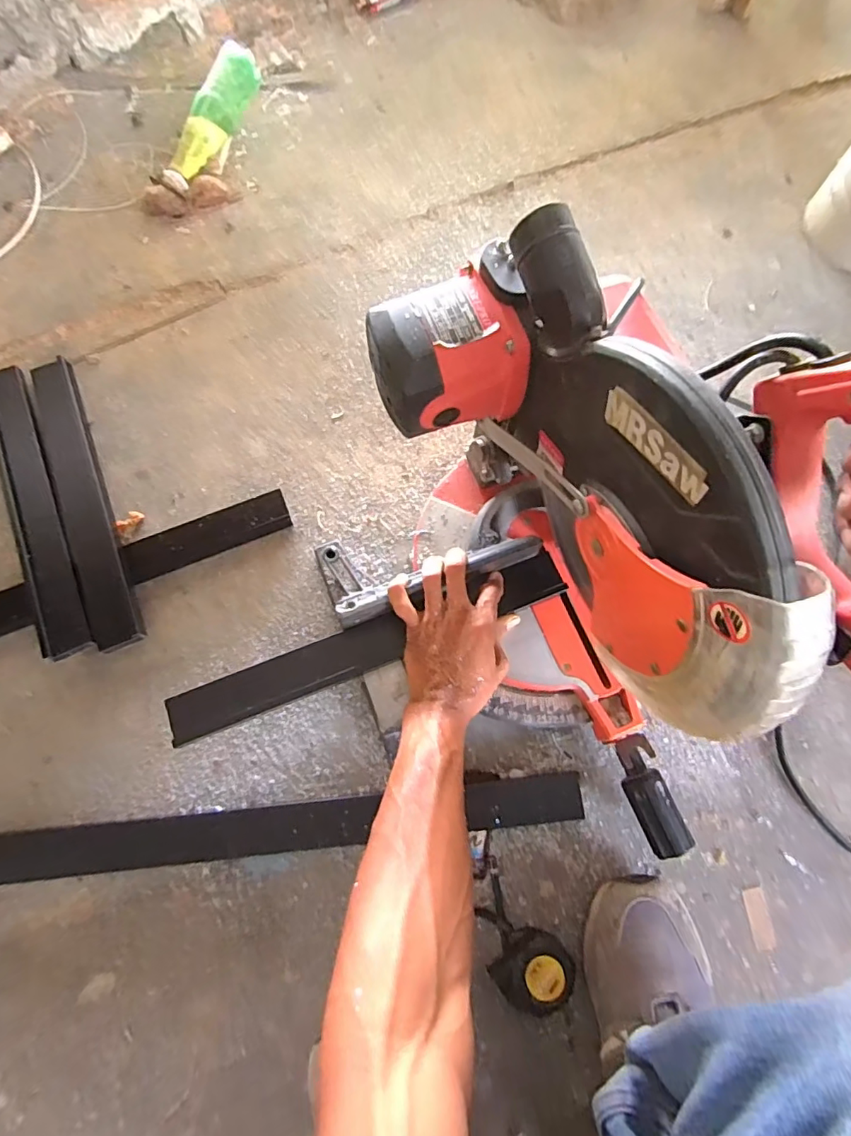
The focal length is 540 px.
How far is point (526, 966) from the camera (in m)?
0.480
